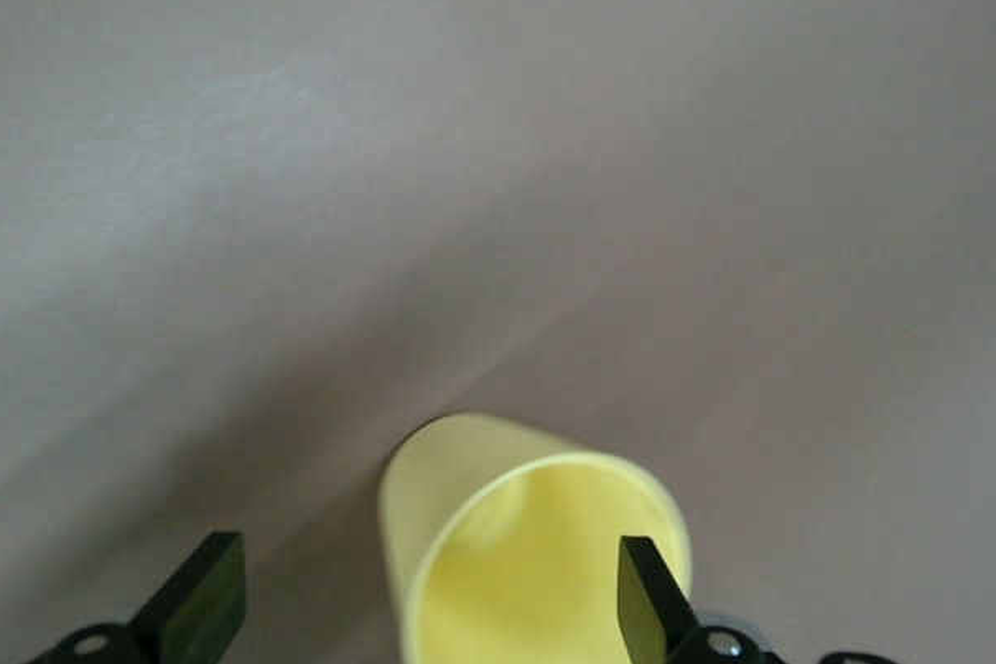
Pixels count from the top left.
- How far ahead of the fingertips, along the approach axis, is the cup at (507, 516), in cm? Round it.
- Looks like 7 centimeters.
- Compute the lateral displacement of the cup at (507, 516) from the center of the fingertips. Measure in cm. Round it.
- Approximately 2 centimeters to the right.
